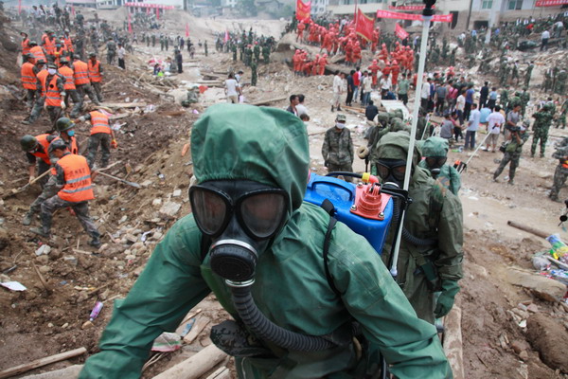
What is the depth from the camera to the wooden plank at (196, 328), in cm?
362.1
